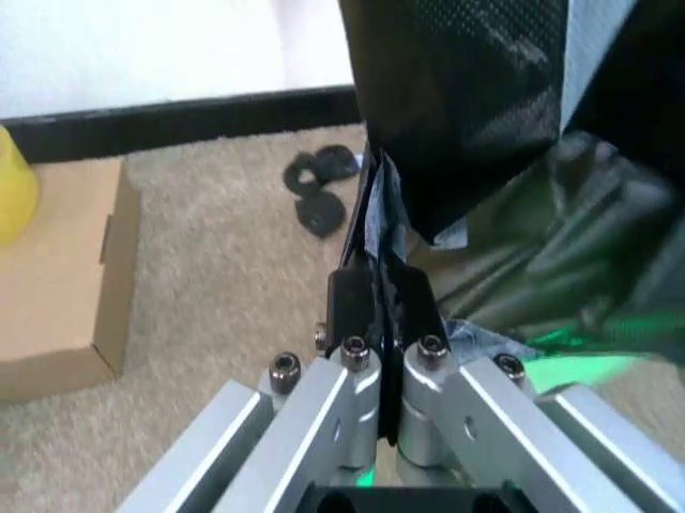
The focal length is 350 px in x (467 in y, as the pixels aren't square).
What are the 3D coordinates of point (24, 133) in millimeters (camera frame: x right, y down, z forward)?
(-390, -119, 418)

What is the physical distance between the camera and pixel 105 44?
39.5 centimetres

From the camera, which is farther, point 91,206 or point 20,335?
point 91,206

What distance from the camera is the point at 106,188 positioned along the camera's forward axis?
36.6 centimetres

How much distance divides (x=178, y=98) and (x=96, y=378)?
279mm

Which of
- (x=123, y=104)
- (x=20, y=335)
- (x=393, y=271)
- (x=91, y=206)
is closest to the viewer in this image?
(x=393, y=271)

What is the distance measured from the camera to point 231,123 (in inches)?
19.22

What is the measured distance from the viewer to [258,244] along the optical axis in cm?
42.1

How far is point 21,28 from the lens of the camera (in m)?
0.365

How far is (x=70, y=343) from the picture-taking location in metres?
0.287

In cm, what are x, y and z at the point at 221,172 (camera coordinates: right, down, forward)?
(-16.5, -9.1, 47.0)

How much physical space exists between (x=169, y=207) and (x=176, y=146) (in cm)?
8.8

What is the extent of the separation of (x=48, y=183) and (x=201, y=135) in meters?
0.182

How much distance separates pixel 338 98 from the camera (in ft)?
1.691

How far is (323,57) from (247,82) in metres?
0.107

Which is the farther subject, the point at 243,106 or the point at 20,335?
the point at 243,106

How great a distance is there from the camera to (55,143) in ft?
1.424

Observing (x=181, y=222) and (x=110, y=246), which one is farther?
(x=181, y=222)

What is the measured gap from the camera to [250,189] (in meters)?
0.460

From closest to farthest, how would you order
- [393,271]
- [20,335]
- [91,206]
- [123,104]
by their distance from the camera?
[393,271] < [20,335] < [91,206] < [123,104]

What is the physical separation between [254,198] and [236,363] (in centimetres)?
17.7

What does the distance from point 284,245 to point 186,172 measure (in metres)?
0.163

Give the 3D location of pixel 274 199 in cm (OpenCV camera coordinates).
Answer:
(-8.9, -6.1, 45.7)
